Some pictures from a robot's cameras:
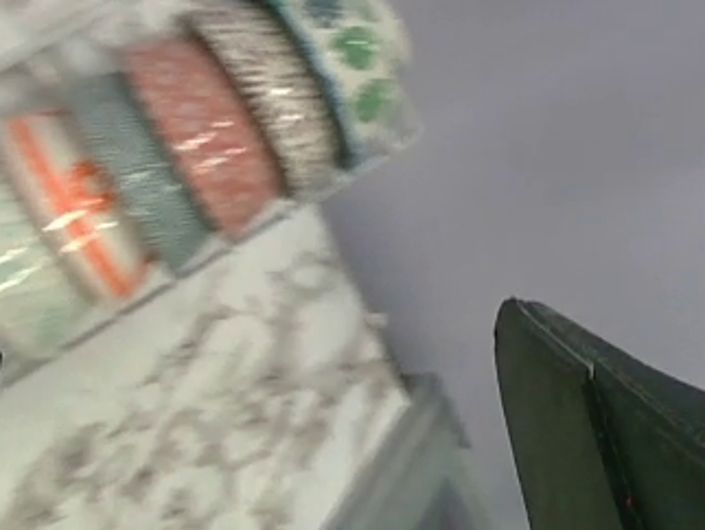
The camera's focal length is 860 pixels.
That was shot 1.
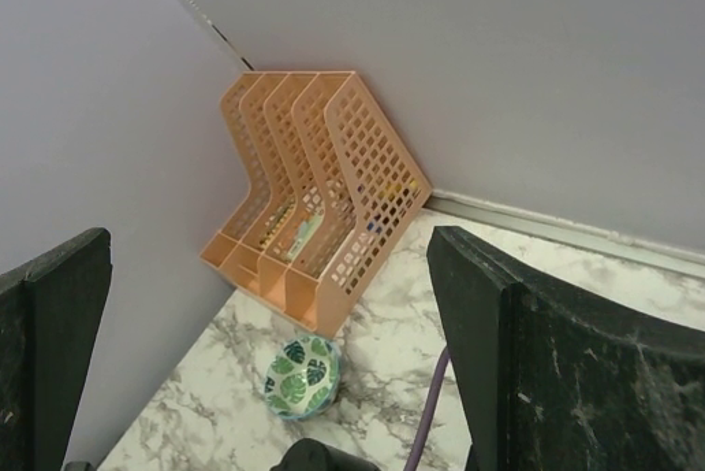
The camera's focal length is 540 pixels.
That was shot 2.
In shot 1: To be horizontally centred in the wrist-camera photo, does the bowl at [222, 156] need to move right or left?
Right.
